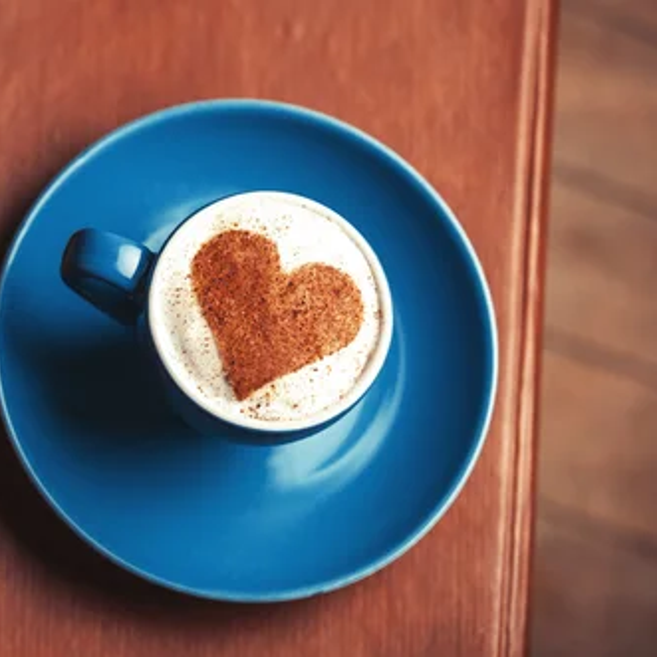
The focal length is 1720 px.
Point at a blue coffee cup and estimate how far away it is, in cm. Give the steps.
Pixel: (131, 306)
Opposite edges: (64, 259), (362, 394)
Span in pixels = √((362 − 64)² + (394 − 259)²) = 327 px
Physical span ≈ 9.0 cm
Depth = focal length × physical span / span in pixels = 1720 × 9.0 / 327 = 47.3 cm
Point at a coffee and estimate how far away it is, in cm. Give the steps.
Pixel: (266, 308)
Opposite edges: (163, 251), (376, 366)
Span in pixels = √((376 − 163)² + (366 − 251)²) = 242 px
Physical span ≈ 6.7 cm
Depth = focal length × physical span / span in pixels = 1720 × 6.7 / 242 = 47.6 cm
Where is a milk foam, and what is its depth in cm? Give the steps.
Pixel: (294, 251)
Opposite edges: (251, 193), (274, 421)
Span in pixels = √((274 − 251)² + (421 − 193)²) = 229 px
Physical span ≈ 6.3 cm
Depth = focal length × physical span / span in pixels = 1720 × 6.3 / 229 = 47.3 cm
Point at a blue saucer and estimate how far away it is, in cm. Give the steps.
Pixel: (207, 475)
Opposite edges: (48, 189), (425, 530)
Span in pixels = √((425 − 48)² + (530 − 189)²) = 508 px
Physical span ≈ 15.0 cm
Depth = focal length × physical span / span in pixels = 1720 × 15.0 / 508 = 50.8 cm
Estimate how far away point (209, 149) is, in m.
0.526
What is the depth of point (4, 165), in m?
0.544
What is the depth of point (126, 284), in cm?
47.6
